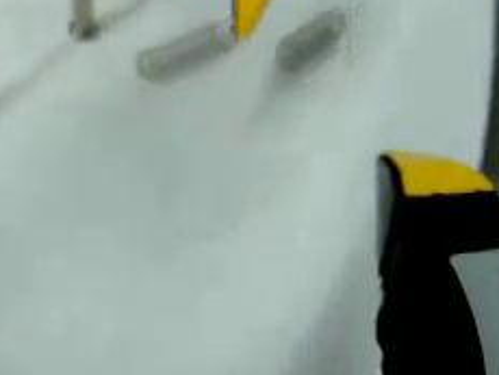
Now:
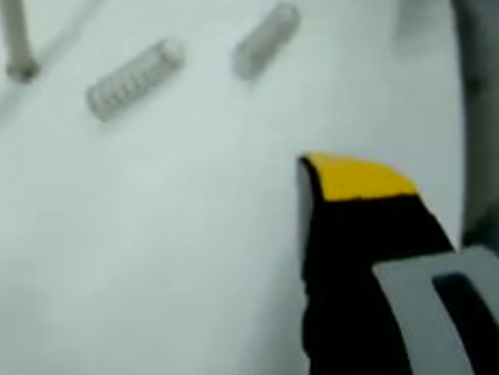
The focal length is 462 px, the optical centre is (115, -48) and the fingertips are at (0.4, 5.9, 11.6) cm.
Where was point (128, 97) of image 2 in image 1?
[176, 68]
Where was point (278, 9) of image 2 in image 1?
[327, 14]
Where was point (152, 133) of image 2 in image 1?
[195, 103]
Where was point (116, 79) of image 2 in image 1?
[166, 50]
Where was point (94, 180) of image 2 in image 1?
[132, 134]
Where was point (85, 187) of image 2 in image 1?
[123, 138]
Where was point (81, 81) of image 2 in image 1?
[135, 47]
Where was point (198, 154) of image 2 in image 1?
[232, 128]
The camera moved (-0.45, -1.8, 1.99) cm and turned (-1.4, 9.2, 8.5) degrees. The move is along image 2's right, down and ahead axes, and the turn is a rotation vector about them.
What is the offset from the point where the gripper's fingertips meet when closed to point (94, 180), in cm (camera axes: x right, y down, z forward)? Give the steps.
Match in image 1: (132, 134)
Lens distortion: too large to triangulate
Estimated depth ≈ 16.7 cm
Right of the camera ≈ -0.9 cm
Down from the camera ≈ 9.1 cm
Offset = (right, down, depth) - fingertips = (-0.9, 9.1, 16.7) - (0.4, 5.9, 11.6) = (-1.3, 3.2, 5.1) cm
If I closed now, would that point be between the fingertips? no
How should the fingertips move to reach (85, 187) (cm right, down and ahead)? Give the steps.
Match in image 1: (123, 138)
Lens distortion: too large to triangulate
Estimated depth ≈ 16.4 cm
Right of the camera ≈ -1.2 cm
Down from the camera ≈ 9.2 cm
Offset = (right, down, depth) - fingertips = (-1.2, 9.2, 16.4) - (0.4, 5.9, 11.6) = (-1.6, 3.3, 4.8) cm
If I closed now, would that point be between the fingertips? no
